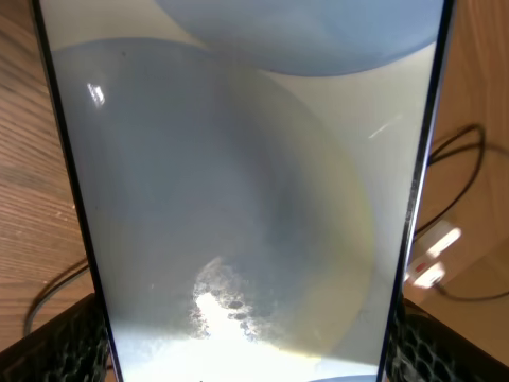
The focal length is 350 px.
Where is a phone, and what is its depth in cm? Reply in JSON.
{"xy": [245, 106], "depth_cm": 6.7}
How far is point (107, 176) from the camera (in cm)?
7.3
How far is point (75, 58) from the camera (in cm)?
6.4
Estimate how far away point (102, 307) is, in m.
0.086
